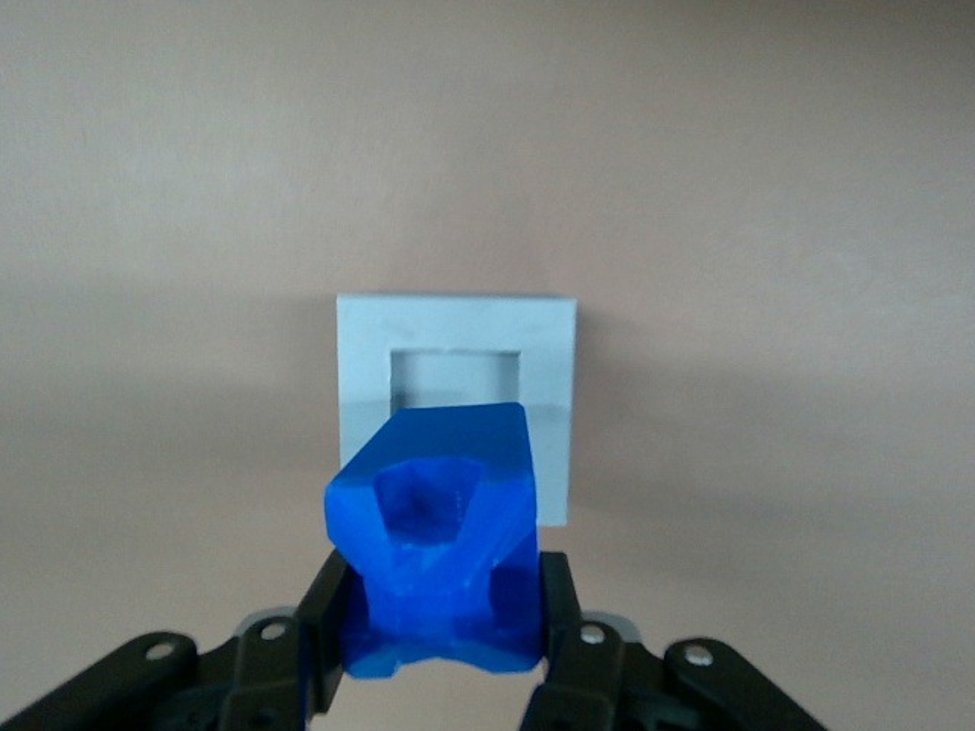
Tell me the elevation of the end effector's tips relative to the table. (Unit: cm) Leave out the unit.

15.7

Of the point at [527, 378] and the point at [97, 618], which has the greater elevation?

point at [527, 378]

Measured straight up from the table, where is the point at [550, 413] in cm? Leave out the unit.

8.0

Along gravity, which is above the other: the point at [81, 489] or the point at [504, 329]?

point at [504, 329]

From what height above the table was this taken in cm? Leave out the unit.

30.3

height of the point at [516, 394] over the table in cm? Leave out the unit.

7.4

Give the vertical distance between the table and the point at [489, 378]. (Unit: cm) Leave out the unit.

6.9

